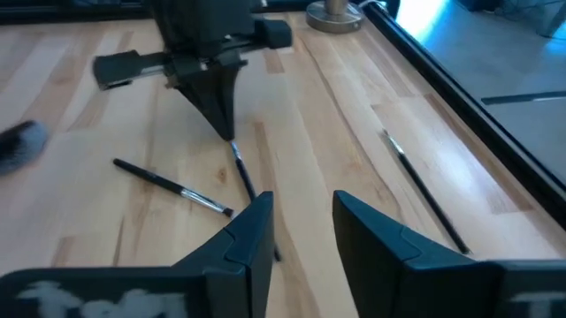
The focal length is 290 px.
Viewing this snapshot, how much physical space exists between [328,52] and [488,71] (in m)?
2.195

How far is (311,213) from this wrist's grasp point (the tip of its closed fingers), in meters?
0.138

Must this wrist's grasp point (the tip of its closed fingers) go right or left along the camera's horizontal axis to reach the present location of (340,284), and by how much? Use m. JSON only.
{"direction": "right", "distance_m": 0.032}

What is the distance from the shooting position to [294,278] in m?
0.206

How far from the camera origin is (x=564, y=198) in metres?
0.240

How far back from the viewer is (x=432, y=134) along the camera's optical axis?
0.313 m

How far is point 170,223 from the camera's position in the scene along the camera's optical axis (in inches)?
9.17

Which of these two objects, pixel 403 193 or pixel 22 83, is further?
pixel 22 83

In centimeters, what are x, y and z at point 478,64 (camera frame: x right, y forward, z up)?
(146.2, 210.9, 68.3)

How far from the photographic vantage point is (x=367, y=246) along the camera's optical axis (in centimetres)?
7.5

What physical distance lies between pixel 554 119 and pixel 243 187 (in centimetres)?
219.1

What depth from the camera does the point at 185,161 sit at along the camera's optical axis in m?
0.278

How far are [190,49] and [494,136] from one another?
31.4 cm

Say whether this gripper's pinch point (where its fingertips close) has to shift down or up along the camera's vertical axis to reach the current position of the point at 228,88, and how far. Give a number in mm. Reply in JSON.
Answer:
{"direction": "up", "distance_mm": 84}

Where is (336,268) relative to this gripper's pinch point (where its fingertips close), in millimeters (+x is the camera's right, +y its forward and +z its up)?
(30, 103, -64)

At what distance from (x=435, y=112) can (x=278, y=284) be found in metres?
0.270

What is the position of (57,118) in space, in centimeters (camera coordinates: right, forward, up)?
(-24.7, 31.4, 4.1)

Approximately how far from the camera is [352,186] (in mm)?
263

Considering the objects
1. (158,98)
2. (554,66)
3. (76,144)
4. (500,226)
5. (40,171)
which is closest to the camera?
(500,226)

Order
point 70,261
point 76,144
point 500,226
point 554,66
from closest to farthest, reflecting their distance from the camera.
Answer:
point 70,261 → point 500,226 → point 76,144 → point 554,66

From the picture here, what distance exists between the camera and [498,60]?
2146 millimetres

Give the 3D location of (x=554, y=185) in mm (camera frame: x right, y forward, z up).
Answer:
(238, 249, -25)

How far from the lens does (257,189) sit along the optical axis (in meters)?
0.258

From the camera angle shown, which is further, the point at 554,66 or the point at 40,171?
the point at 554,66

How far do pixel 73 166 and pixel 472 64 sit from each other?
2.540 meters

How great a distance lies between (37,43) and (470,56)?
8.499 ft

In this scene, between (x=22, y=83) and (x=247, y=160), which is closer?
(x=247, y=160)
